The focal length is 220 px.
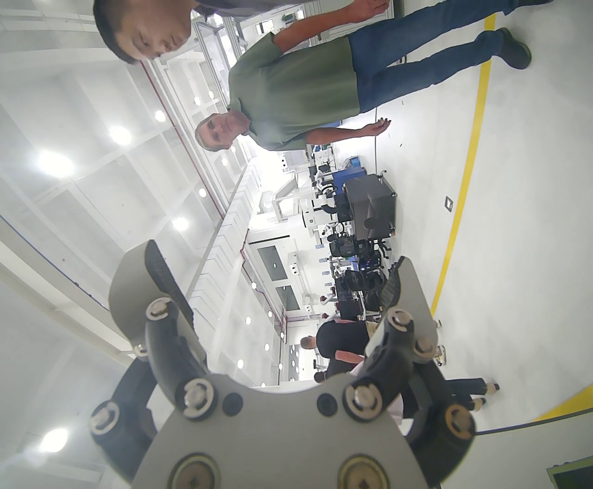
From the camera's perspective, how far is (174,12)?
0.599 meters

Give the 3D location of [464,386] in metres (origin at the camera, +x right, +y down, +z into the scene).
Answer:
(1.275, 0.993, 1.472)

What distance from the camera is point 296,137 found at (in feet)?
3.817

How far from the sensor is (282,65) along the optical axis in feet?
3.012

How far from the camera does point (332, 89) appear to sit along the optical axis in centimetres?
94.7

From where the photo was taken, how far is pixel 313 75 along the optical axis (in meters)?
0.921

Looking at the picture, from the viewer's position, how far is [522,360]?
1.236 metres

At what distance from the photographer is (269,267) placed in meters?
7.514

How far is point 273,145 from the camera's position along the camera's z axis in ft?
3.902

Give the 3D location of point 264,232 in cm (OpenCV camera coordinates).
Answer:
(-68.2, -46.9, 705.1)

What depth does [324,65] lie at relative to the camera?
2.977 feet

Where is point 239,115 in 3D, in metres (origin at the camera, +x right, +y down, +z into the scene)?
(-0.229, -0.656, 1.079)
